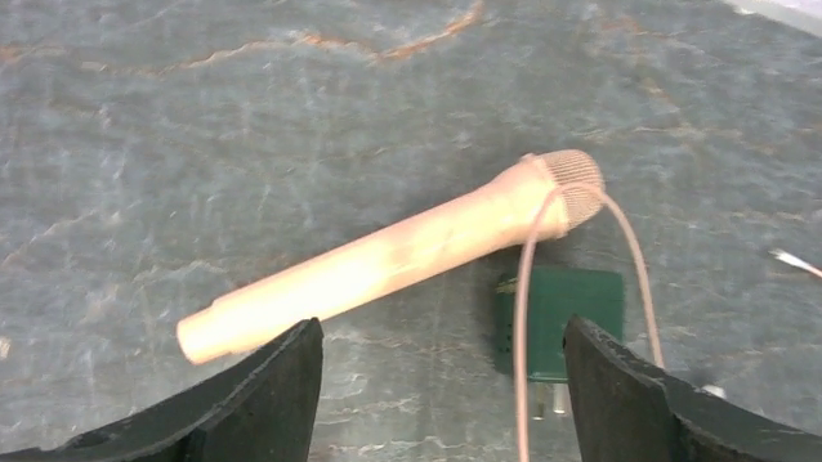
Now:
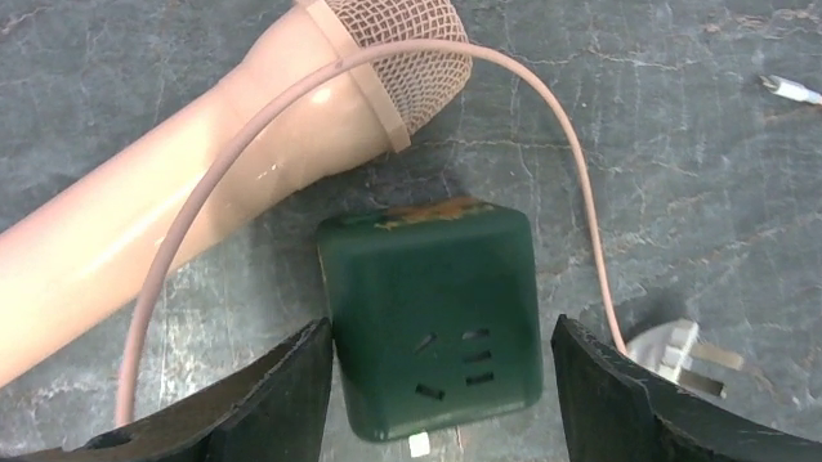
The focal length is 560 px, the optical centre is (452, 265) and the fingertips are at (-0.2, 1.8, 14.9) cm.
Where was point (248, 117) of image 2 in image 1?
[500, 205]
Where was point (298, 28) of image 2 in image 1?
[525, 170]
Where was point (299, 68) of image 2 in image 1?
[526, 188]
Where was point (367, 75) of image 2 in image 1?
[558, 195]
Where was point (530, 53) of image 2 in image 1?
[629, 209]
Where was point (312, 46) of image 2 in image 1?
[534, 179]
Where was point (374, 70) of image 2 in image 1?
[562, 194]
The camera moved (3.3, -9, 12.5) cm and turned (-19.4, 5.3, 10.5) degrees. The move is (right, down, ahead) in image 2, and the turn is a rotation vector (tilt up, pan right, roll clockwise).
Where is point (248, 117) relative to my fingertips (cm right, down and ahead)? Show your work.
Match in image 1: (500, 205)
Lens distortion: small
Without the rotation = (500, 205) rotated by (19.4, -5.3, -10.5) degrees = (419, -5)
Parallax in x = 419 − 248 = 171 px
Pixels from centre = 419 − 452 = -33 px
Depth = (focal length × move right − pixels from centre × move ahead) / parallax = (560 × 3.3 − (-33) × 12.5) / 171 = (1848 − (-412.5)) / 171 = 2260.5 / 171 = 13.2 cm
Right of the camera = (x − centre x) × depth / focal length = (248 − 452) × 13.2 / 560 = -4.8 cm
Down from the camera = (y − centre y) × depth / focal length = (117 − 265) × 13.2 / 560 = -3.5 cm
From the fingertips = (right, down, depth) − fingertips = (-4.8, -3.5, 13.2) − (-0.2, 1.8, 14.9) = (-4.6, -5.3, -1.7) cm
Between the fingers? no
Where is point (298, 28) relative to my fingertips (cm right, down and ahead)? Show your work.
Match in image 1: (525, 170)
Lens distortion: small
Without the rotation = (525, 170) rotated by (19.4, -5.3, -10.5) degrees = (439, -52)
Parallax in x = 439 − 298 = 141 px
Pixels from centre = 439 − 452 = -13 px
Depth = (focal length × move right − pixels from centre × move ahead) / parallax = (560 × 3.3 − (-13) × 12.5) / 141 = (1848 − (-162.5)) / 141 = 2010.5 / 141 = 14.3 cm
Right of the camera = (x − centre x) × depth / focal length = (298 − 452) × 14.3 / 560 = -3.9 cm
Down from the camera = (y − centre y) × depth / focal length = (28 − 265) × 14.3 / 560 = -6.1 cm
From the fingertips = (right, down, depth) − fingertips = (-3.9, -6.1, 14.3) − (-0.2, 1.8, 14.9) = (-3.7, -7.9, -0.6) cm
Between the fingers? no
